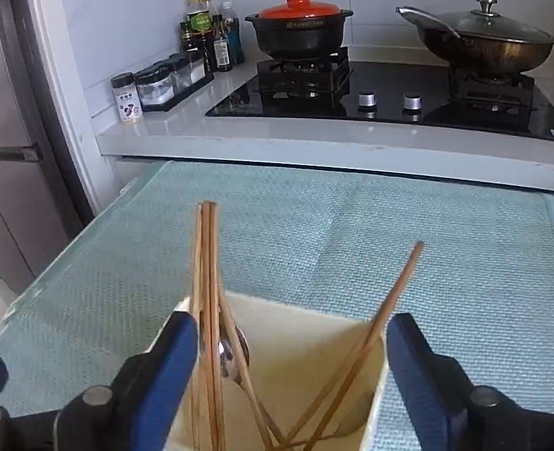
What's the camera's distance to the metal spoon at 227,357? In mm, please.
299 mm

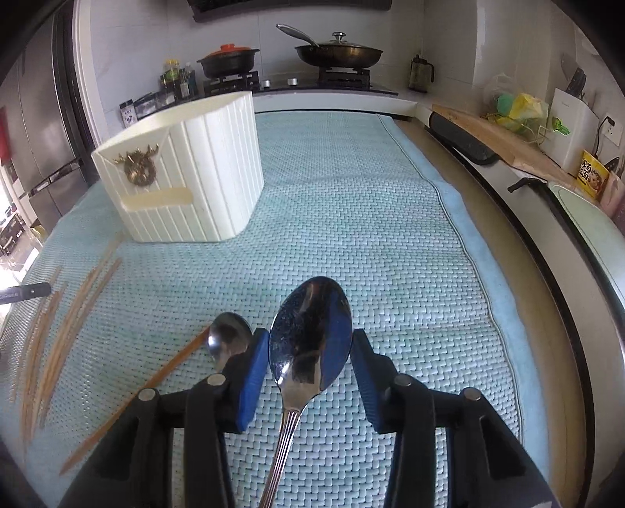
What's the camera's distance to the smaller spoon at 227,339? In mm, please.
138 mm

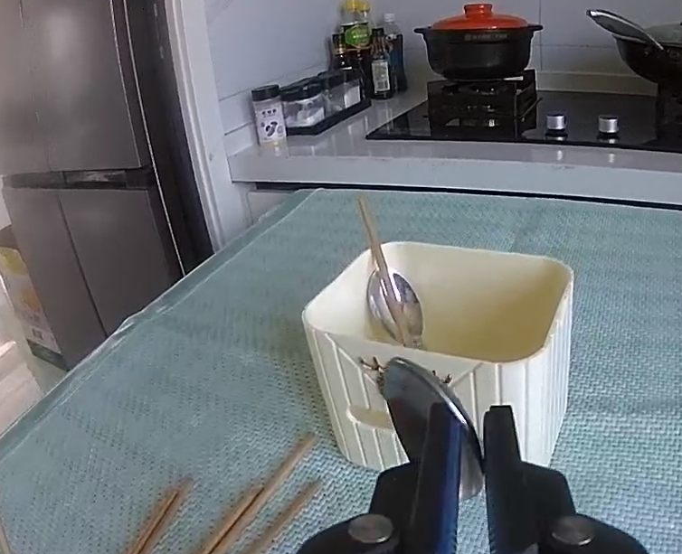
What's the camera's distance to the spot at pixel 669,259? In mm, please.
571 mm

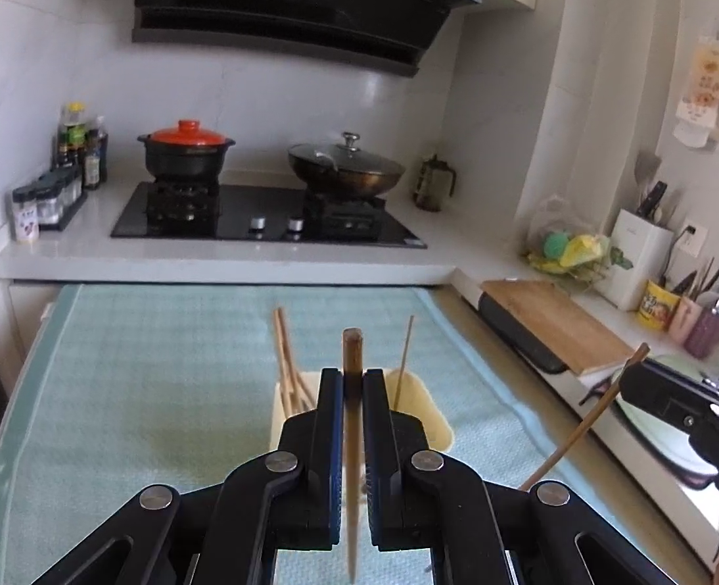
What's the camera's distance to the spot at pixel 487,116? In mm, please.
1142 mm

